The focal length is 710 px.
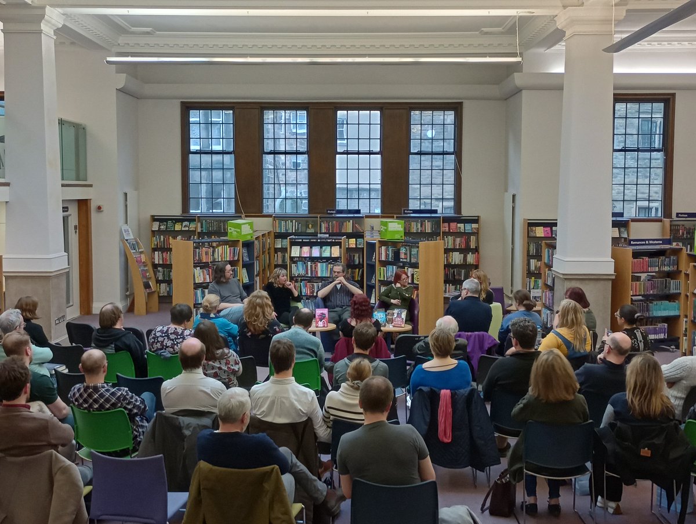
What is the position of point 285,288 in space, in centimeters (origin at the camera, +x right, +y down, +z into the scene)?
(-83, 36, 930)

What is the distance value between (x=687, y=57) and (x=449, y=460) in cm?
1187

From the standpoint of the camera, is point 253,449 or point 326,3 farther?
point 326,3

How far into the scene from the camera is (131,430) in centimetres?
437

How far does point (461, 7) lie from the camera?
9109 mm

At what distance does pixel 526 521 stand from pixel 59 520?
2.82 m

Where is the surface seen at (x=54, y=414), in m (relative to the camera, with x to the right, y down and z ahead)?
(-1.87, 0.97, 4.50)

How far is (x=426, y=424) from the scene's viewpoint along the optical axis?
4.78m

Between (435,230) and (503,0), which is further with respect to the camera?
(435,230)

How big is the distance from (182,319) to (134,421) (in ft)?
6.26

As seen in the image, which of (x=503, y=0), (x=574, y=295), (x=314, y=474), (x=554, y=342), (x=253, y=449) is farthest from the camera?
(x=503, y=0)

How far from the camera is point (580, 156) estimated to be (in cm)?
932

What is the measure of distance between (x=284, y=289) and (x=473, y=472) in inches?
179

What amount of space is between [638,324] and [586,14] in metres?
4.58

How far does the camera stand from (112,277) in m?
13.2

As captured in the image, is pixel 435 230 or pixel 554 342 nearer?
pixel 554 342

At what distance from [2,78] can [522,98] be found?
32.2 ft

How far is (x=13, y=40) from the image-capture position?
9414 mm

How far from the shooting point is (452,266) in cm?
1470

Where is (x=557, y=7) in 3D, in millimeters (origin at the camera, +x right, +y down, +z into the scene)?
(2720, -3308, 9172)

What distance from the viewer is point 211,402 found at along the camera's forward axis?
14.6 feet

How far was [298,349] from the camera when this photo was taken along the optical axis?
5.97 meters

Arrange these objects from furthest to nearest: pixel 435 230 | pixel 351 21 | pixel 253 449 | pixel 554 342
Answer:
pixel 435 230 > pixel 351 21 > pixel 554 342 > pixel 253 449
